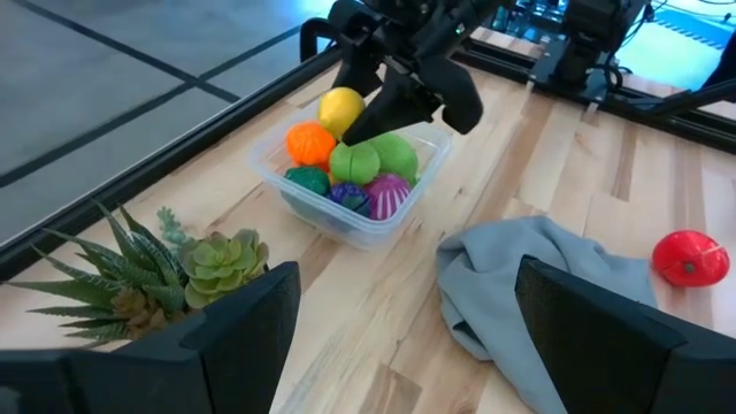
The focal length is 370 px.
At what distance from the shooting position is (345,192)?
0.36 metres

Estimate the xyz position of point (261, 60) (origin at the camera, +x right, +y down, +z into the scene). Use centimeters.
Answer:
(-69.6, -95.1, 234.7)

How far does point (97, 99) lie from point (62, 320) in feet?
6.97

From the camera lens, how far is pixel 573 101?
0.62 m

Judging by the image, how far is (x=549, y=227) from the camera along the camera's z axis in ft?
1.24

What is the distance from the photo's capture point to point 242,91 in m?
2.09

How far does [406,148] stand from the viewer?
42.2cm

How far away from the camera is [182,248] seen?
277 millimetres

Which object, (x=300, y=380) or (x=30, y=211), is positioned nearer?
(x=300, y=380)

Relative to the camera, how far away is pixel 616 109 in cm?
60.4

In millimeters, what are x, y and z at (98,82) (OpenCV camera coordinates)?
(-1517, -714, 2046)

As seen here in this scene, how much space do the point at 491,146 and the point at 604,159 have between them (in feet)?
0.53

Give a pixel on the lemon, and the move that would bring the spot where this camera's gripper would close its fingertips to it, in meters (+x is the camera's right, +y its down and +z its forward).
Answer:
(340, 112), offset (-0.037, -0.104, 0.213)

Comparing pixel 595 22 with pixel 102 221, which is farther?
pixel 595 22

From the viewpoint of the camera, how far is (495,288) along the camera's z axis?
0.31 m

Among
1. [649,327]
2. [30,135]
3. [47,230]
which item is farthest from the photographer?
[30,135]

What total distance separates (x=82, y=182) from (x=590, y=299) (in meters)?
1.94

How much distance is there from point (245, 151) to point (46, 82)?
2.30m
